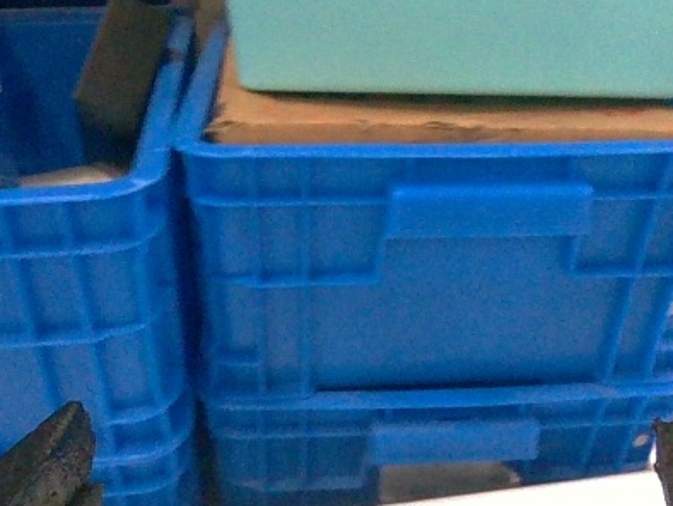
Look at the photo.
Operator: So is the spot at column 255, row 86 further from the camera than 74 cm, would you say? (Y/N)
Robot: N
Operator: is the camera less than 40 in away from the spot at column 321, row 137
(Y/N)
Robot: Y
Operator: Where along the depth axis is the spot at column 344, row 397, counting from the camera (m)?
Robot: about 0.405 m
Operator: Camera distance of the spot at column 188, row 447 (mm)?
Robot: about 400 mm
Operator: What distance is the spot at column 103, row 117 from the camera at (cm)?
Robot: about 47.1 cm
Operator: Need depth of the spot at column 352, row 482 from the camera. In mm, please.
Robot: about 443 mm
